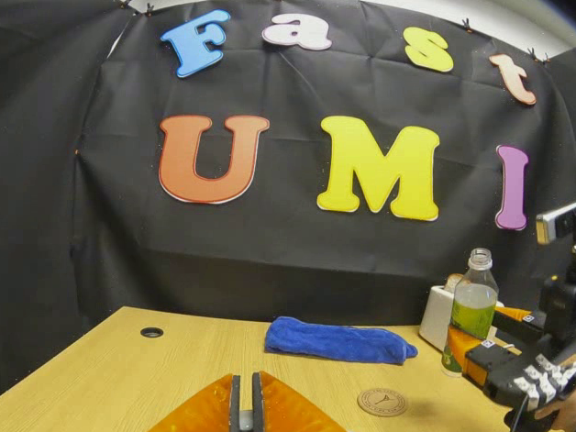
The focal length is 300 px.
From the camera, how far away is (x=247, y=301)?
0.688 m

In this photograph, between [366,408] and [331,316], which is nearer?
[366,408]

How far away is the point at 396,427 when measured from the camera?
294 millimetres

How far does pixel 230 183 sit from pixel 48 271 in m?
0.575

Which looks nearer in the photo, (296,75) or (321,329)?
(321,329)

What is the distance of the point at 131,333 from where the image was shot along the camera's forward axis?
0.517 metres

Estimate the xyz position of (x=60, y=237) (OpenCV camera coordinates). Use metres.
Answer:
(-0.622, 0.041, 0.633)

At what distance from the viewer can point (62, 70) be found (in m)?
0.590

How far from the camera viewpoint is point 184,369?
417mm

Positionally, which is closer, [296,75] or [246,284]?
[246,284]

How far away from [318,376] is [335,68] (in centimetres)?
88.4

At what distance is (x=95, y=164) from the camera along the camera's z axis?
0.703 metres

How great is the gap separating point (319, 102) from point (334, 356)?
2.327 feet

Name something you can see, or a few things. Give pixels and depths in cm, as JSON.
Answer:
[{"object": "round brown coaster", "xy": [382, 403], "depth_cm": 35.9}]

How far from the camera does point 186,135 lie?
75.7cm

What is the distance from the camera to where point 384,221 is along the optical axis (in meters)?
0.708

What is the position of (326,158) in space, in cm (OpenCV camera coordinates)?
(9.9, -16.8, 73.3)

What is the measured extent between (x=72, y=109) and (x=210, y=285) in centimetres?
73.4
